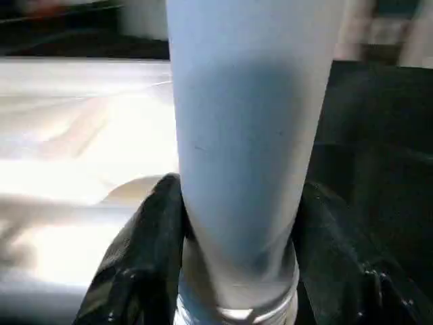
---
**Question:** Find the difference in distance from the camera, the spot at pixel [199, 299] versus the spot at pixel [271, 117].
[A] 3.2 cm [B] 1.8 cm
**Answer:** A

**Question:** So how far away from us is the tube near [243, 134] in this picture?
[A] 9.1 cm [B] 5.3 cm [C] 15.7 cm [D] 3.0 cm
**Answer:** B

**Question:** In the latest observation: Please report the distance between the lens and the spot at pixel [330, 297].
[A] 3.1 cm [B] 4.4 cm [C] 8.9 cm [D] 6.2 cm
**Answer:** D

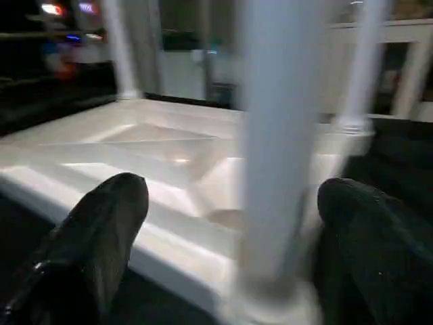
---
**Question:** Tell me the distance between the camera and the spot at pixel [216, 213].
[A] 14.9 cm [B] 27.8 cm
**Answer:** B

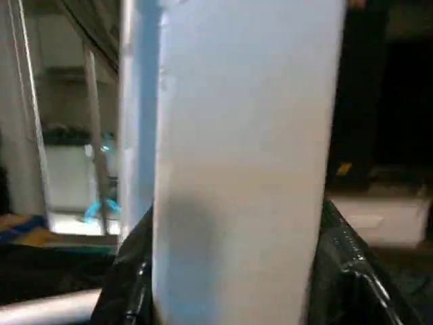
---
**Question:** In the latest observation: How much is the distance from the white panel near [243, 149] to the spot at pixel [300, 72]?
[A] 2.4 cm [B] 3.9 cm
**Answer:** A

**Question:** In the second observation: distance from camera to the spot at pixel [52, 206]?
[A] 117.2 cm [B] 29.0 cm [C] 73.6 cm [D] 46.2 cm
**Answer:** B

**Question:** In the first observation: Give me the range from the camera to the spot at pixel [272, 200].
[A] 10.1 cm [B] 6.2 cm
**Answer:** B

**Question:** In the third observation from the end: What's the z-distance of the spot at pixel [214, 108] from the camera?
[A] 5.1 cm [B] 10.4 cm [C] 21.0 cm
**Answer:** A

